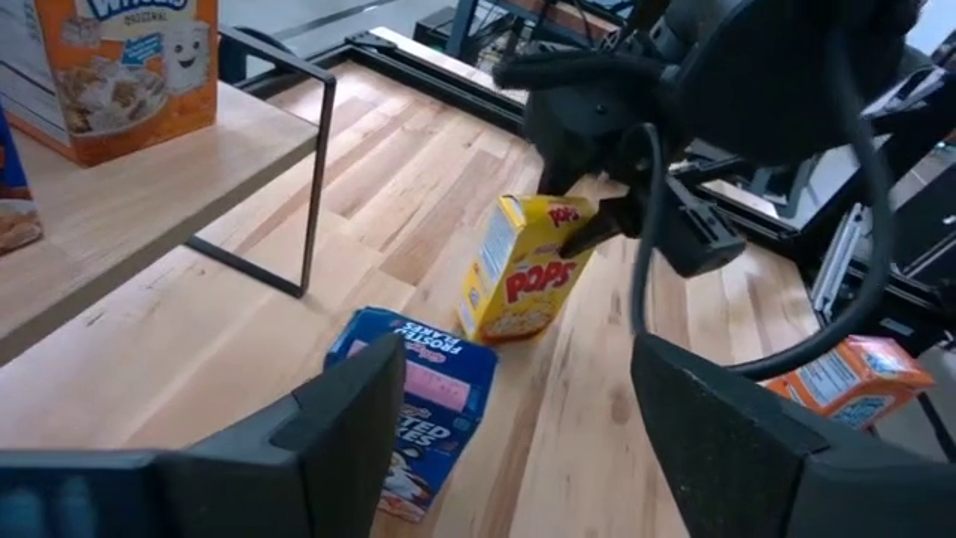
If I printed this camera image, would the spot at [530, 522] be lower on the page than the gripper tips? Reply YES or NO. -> YES
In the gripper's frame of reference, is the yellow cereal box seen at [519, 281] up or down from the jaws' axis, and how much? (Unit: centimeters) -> down 7.0 centimeters
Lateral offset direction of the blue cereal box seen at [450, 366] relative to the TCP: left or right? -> left
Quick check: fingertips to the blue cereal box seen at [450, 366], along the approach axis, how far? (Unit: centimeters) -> 9.2 centimeters
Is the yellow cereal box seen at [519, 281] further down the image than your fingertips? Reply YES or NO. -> NO
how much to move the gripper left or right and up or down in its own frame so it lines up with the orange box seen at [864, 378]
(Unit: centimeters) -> right 25.2 centimeters and down 12.5 centimeters
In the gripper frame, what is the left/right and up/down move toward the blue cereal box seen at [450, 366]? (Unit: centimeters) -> left 2.4 centimeters and down 5.8 centimeters
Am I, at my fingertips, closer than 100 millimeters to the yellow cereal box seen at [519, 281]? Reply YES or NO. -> NO
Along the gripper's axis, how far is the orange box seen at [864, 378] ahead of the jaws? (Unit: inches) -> 7.4 inches
